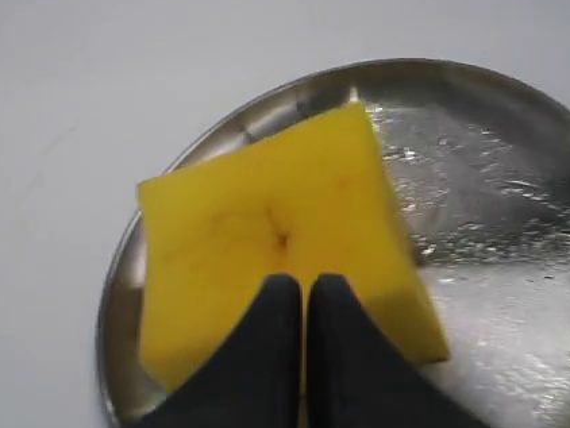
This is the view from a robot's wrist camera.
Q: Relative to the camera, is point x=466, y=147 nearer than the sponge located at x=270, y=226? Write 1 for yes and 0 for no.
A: 0
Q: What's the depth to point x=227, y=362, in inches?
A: 3 in
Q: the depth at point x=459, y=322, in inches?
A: 12 in
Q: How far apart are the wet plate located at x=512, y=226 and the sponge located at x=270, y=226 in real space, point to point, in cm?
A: 12 cm
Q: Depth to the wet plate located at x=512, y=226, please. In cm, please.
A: 32 cm
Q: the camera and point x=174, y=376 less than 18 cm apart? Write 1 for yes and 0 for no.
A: 0
